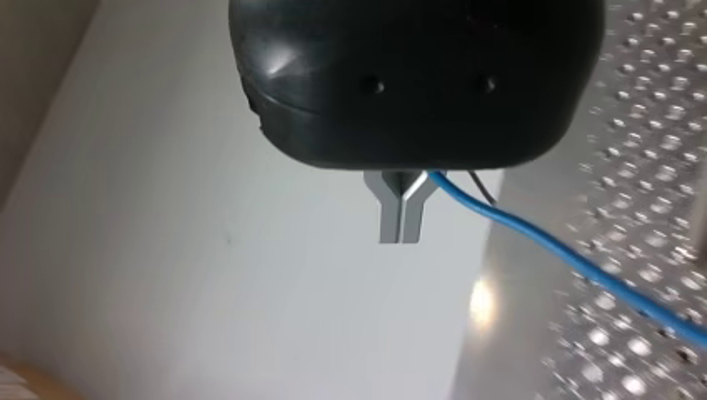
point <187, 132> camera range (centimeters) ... 162
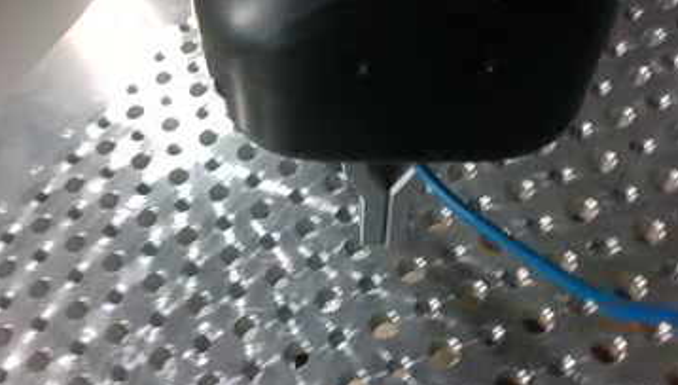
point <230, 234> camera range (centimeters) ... 21
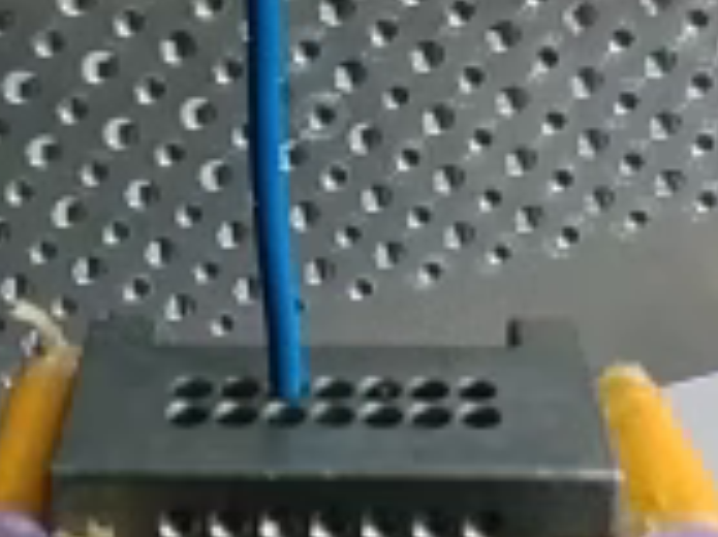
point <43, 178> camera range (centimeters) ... 40
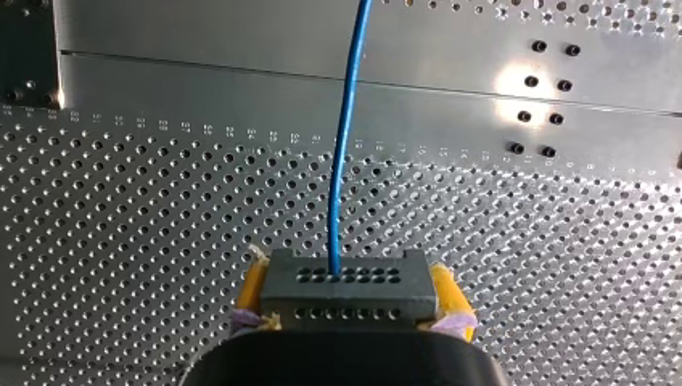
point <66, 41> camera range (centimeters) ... 42
